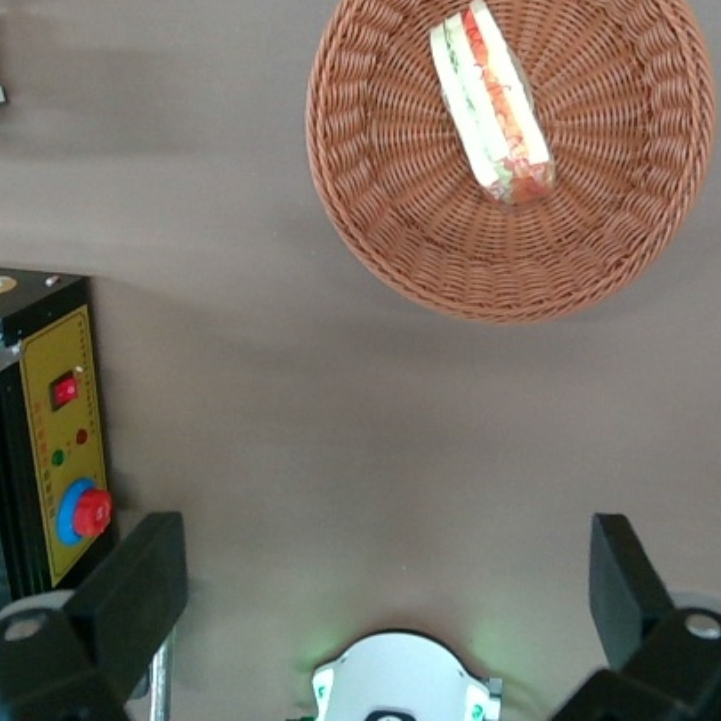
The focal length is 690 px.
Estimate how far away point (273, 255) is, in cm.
60.2
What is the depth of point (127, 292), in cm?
62.5
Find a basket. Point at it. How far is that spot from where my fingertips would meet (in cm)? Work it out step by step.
Where the fingertips would meet: at (393, 524), depth ≈ 16.3 cm
Basket: at (600, 27), depth ≈ 50.9 cm
Ahead = object depth − fingertip depth = 50.9 − 16.3 = 34.6 cm
Right of the fingertips ≈ 12.8 cm
Down from the fingertips ≈ -25.6 cm
Distance = √(ahead² + right² + down²) = √(34.6² + 12.8² + (-25.6)²) = 44.9 cm
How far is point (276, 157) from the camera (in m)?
0.574
